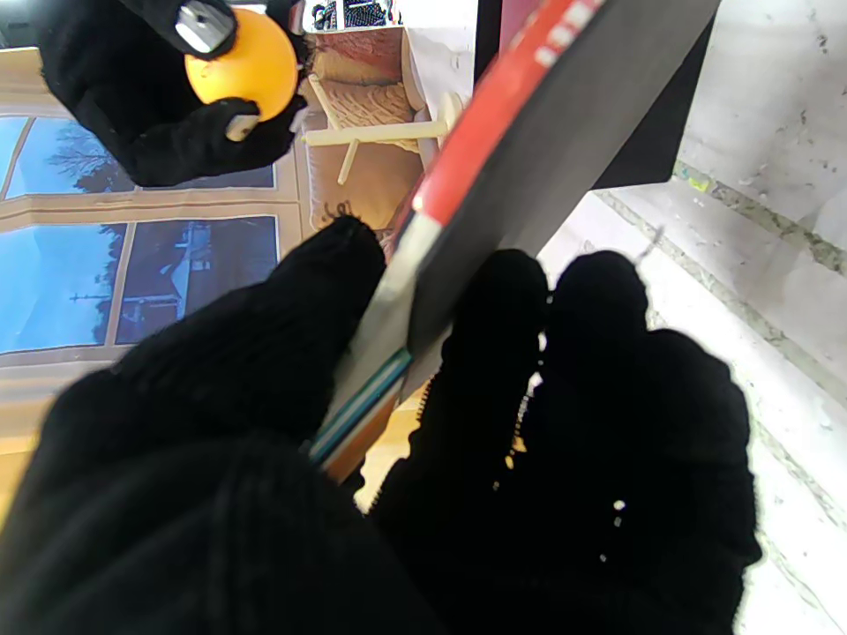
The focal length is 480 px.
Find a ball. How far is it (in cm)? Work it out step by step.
Pixel: (251, 73)
Opposite edges: (218, 100), (285, 33)
Apparent size = sqrt((285 - 218)^2 + (100 - 33)^2) = 95 px
Real size ≈ 3.4 cm
Depth = focal length * real size / apparent size = 480 * 3.4 / 95 = 17.2 cm
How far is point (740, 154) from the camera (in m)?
0.219
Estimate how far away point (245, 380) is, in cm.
6.7
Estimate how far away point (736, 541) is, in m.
0.088
